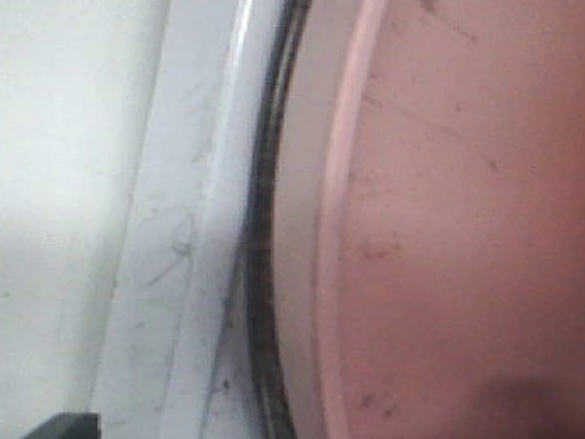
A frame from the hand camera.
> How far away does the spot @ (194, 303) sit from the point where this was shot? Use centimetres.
13.3 cm.
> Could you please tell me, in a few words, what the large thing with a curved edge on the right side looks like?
A pink, round-edged object with a rim
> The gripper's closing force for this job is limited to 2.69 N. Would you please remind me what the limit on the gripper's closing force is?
The closing force is limited to 2.69 N.
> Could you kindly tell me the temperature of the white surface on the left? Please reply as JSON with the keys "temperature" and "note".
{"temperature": null, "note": "The photo can't show how warm or cold the surface is."}
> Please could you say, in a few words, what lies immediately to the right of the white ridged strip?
A thin, dark curved band
